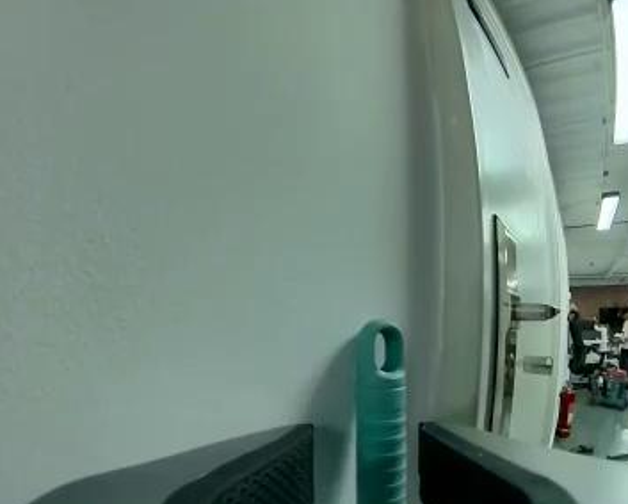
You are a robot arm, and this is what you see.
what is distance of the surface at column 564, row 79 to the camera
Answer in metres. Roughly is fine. It's about 1.28 metres away.
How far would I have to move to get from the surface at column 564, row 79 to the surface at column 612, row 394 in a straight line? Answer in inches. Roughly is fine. Just about 152 inches.
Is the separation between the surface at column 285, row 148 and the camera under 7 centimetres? no
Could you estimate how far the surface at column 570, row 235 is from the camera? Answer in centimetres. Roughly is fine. Roughly 368 centimetres from the viewpoint.
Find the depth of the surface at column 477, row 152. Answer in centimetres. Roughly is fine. Close to 19 centimetres.
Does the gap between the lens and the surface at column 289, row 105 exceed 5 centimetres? yes
